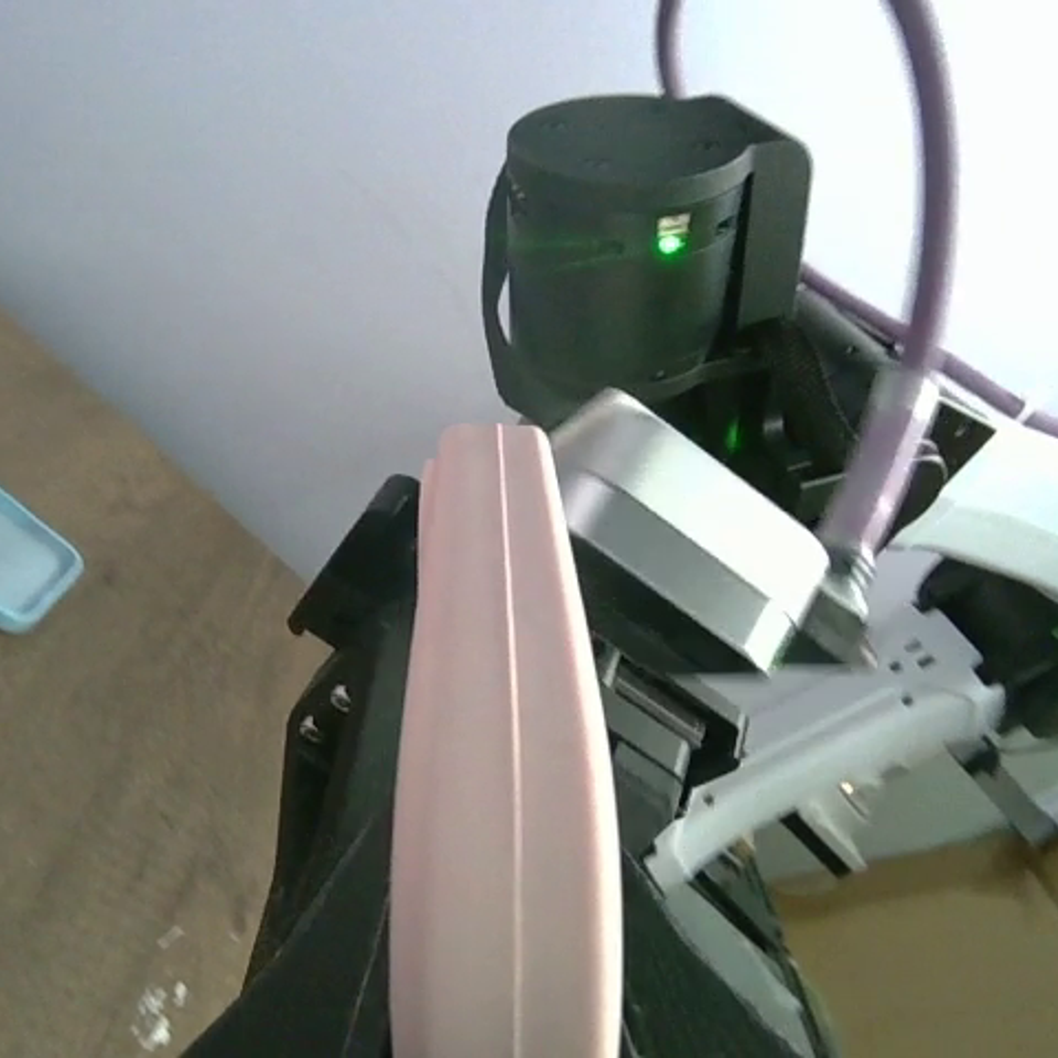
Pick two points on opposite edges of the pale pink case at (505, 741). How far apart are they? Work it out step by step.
Physical span ≈ 1.8 cm
Opposite edges: (402, 741), (607, 741)
Span in pixels = 607 - 402 = 205 px
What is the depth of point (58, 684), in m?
0.426
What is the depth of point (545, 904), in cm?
6.3
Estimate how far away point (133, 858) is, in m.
0.392
